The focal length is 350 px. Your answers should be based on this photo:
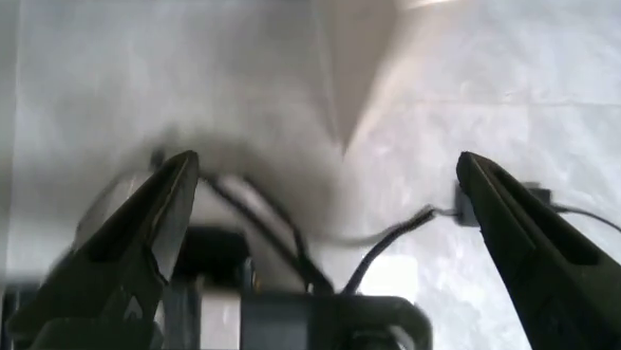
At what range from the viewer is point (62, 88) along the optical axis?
89.0 cm

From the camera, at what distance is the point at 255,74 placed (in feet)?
2.779

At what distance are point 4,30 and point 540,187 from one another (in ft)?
4.468

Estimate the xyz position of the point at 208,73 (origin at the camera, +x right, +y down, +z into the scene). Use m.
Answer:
(-0.258, -0.257, 0.858)

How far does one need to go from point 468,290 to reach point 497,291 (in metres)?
0.063

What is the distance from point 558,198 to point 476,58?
0.370m

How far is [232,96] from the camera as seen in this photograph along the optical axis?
2.801 feet

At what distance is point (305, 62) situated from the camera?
0.837 metres

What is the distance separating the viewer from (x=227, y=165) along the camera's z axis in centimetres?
86.2

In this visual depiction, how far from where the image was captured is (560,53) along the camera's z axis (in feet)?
2.613

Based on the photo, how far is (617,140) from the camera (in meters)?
0.765

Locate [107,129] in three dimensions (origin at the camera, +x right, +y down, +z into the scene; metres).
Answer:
(-0.536, -0.120, 0.888)

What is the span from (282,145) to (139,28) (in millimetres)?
484

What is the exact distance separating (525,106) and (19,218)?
133.3cm

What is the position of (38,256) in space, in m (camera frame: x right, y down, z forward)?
(-0.752, 0.225, 0.930)

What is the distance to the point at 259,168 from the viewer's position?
0.858m

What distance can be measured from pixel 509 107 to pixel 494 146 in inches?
3.86

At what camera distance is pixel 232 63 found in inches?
33.52
